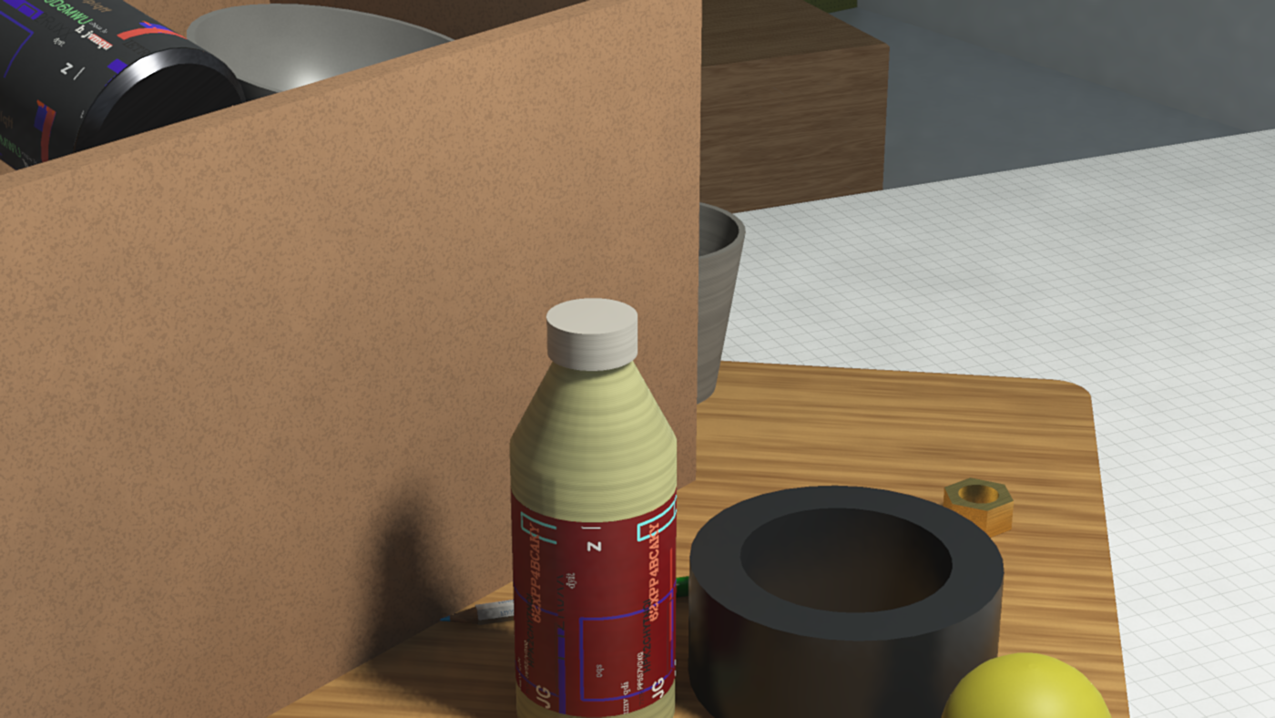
- In this picture, how far from the camera is the bottle at (594, 528)? Answer in a sentence.
- Seen from the camera, the bottle at (594, 528) lies at a depth of 71.7 cm.
- How far is the nut at (982, 504) from where the picture was taken? Answer in a sentence.
- The z-distance from the camera to the nut at (982, 504) is 89.1 cm.
- I want to know how far pixel (515, 606) is from the bottle at (594, 528). Answer in a sentence.
- Measured point to point, pixel (515, 606) and the bottle at (594, 528) are 5.5 cm apart.
- What's the z-distance of pixel (515, 606) from the camera? Answer in a sentence.
- Seen from the camera, pixel (515, 606) lies at a depth of 75.4 cm.
